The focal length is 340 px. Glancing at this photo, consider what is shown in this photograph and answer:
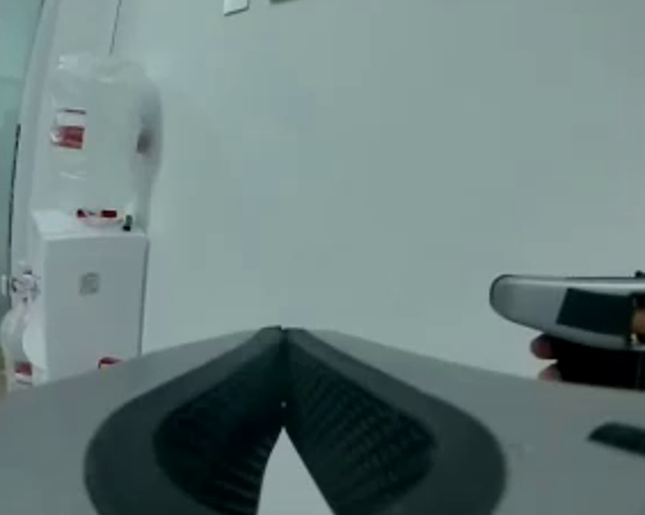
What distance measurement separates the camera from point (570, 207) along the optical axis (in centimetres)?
35.3

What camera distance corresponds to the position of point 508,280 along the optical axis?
0.19 meters

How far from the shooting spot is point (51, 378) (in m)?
0.79

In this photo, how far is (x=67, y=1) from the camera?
3.042 feet

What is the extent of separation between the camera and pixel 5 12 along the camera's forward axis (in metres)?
1.07

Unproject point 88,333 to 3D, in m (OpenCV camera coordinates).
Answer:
(-0.626, 0.239, 0.845)

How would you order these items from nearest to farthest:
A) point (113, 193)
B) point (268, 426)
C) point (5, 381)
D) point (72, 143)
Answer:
point (268, 426) → point (72, 143) → point (113, 193) → point (5, 381)

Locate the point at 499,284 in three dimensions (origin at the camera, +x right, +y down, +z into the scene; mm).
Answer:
(99, 19, 192)

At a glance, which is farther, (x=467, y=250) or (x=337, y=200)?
(x=337, y=200)

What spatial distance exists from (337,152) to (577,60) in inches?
13.81

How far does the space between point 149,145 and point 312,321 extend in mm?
698

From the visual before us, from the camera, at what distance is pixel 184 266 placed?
31.99 inches

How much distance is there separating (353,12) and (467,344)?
0.52 meters

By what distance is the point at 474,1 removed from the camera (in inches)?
14.20

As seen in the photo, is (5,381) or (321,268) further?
(5,381)

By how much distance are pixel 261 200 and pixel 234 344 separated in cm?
55.1

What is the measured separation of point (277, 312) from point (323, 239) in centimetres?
17.2

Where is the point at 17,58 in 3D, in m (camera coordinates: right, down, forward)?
(-1.377, -0.816, 1.016)

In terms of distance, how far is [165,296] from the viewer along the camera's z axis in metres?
0.88

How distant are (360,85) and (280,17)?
9.88 inches

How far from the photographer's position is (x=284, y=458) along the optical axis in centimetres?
67.2

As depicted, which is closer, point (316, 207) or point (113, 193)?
point (316, 207)

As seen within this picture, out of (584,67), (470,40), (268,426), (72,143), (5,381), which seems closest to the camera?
(268,426)
